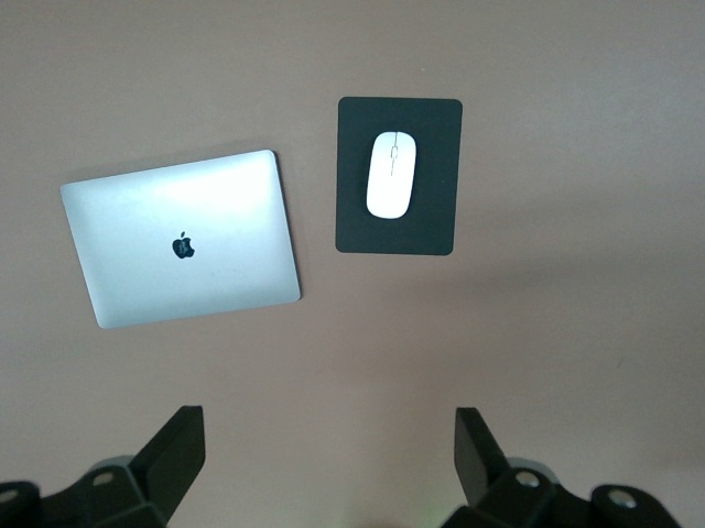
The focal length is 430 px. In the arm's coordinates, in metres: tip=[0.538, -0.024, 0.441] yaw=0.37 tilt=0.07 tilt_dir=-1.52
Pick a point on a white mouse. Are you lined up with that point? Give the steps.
White mouse: pixel (392, 162)
Where the gripper would land: (356, 263)
Offset right in the image ≈ 0.051 m
Offset up in the image ≈ 0.136 m
Image right, in the arm's axes = (cos(yaw), sin(yaw)) = (cos(0.37), sin(0.37)) = (0.932, 0.362)
Image up, in the arm's axes = (-sin(yaw), cos(yaw)) = (-0.362, 0.932)
Move = offset right * image right + offset up * image up = 0.051 * (0.932, 0.362) + 0.136 * (-0.362, 0.932) = (-0.002, 0.145) m
New position = tip + move = (0.538, -0.024) + (-0.002, 0.145) = (0.536, 0.121) m
Length of the move = sqrt((-0.002)^2 + 0.145^2) = 0.145 m
Lined up (within 0.02 m)? 0.145 >= 0.02, so no
